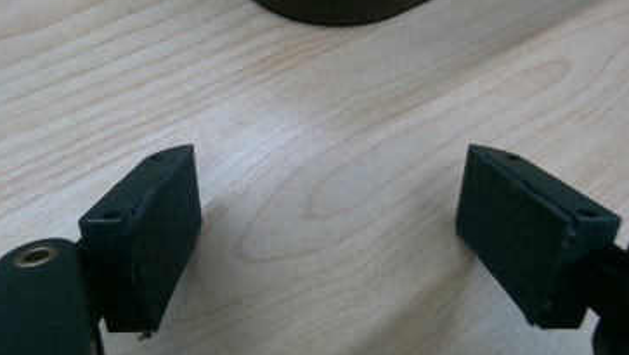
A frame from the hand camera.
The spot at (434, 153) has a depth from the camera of 113 millimeters.
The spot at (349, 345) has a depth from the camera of 90 millimeters.
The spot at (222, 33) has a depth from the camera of 131 millimeters.
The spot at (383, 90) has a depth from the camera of 123 millimeters.
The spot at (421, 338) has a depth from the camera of 91 millimeters.
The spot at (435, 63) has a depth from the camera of 128 millimeters.
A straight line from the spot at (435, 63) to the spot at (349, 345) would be 94 millimeters long.
